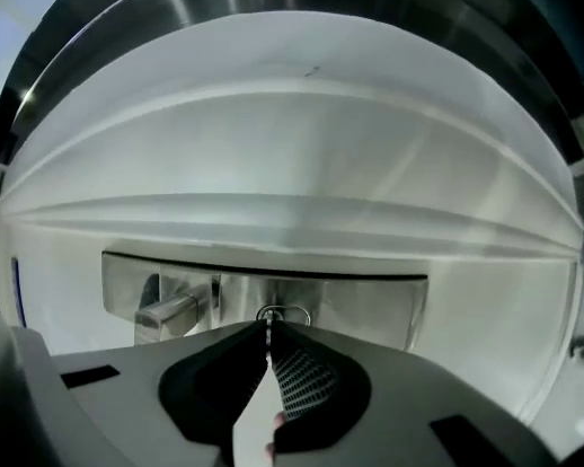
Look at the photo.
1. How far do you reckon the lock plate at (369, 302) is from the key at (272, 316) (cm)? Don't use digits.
seven centimetres
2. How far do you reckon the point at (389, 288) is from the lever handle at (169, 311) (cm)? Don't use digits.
sixteen centimetres
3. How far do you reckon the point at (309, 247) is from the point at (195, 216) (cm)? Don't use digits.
seven centimetres
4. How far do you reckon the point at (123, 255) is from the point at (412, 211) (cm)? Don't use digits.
twenty-five centimetres
